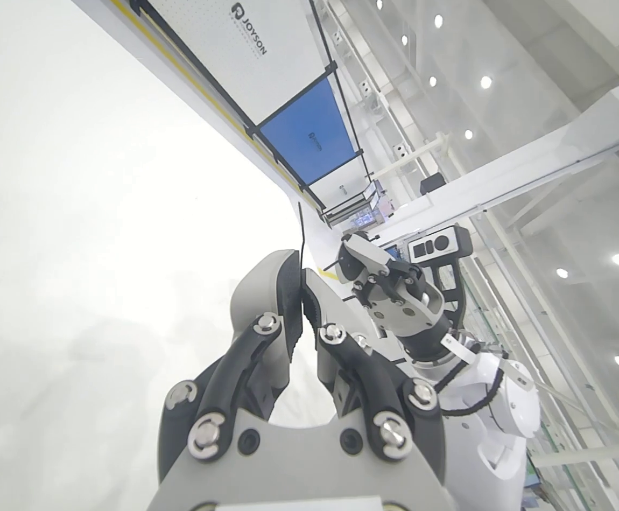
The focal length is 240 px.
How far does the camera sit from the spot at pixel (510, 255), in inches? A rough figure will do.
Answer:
159 in
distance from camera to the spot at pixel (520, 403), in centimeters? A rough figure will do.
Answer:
24 cm
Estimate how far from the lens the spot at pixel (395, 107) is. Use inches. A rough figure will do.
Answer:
180 in
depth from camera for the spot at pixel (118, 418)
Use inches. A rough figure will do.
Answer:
6 in
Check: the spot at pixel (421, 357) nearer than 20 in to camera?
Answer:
yes
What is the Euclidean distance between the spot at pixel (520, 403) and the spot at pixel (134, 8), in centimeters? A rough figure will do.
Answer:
204 cm
